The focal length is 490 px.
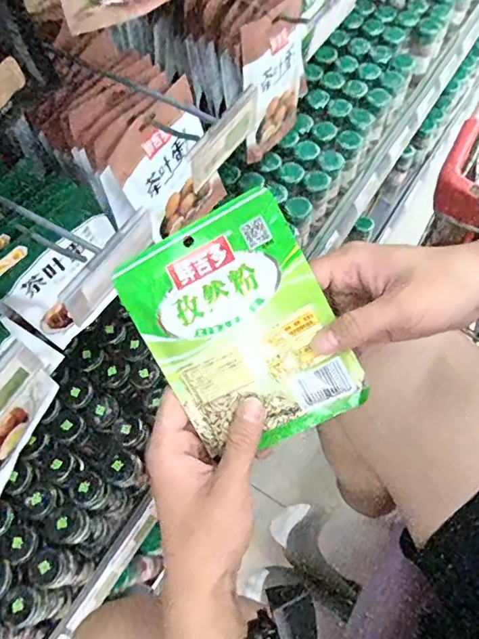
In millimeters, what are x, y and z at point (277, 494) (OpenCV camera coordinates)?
(77, 360, 1017)

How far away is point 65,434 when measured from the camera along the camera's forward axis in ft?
1.971

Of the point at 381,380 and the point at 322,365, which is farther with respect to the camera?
the point at 381,380

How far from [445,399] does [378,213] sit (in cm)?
69.7

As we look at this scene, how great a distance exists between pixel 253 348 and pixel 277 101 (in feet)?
1.379

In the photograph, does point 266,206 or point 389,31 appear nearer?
point 266,206

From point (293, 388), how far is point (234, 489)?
0.249 ft

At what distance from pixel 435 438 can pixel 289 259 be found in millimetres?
278

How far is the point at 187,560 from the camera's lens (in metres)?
0.311

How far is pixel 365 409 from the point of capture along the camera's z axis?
1.646 feet

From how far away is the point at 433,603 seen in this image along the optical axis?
1.602 ft

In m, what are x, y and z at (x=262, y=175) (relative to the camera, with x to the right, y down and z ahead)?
(0.035, -0.216, 0.743)

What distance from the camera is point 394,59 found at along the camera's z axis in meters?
0.828

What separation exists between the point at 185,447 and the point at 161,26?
0.505 meters

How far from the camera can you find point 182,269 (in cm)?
32.8

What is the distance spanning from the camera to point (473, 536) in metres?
0.499

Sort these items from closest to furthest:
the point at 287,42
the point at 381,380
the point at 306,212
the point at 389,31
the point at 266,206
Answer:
the point at 266,206
the point at 381,380
the point at 287,42
the point at 306,212
the point at 389,31

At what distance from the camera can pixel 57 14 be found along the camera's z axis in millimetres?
373

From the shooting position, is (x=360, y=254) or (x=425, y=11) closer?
(x=360, y=254)

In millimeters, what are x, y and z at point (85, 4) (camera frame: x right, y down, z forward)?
(-115, -235, 369)

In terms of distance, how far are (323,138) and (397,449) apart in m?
0.493

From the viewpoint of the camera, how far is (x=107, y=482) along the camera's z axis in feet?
1.915

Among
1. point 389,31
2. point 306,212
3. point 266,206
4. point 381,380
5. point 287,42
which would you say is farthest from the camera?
point 389,31
